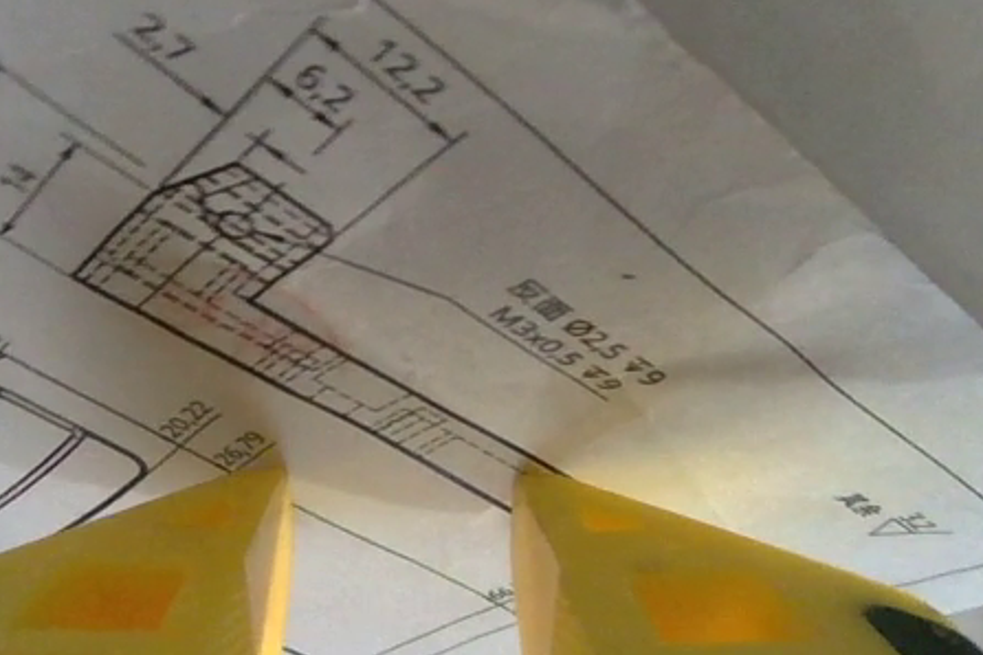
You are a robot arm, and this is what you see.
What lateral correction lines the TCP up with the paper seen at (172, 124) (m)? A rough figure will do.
0.02 metres left

